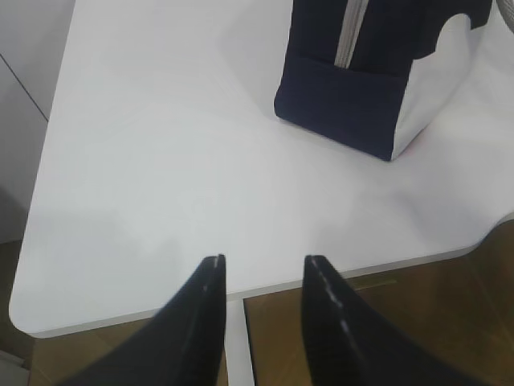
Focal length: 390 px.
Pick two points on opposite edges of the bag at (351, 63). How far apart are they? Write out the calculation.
True size ~ 16.1 cm
Edges: (286, 51), (458, 84)
Size in pixels = sqrt((458 - 286)**2 + (84 - 51)**2) = 175 px
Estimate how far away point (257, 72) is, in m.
0.489
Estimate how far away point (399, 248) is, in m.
0.340
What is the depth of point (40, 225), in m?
0.388
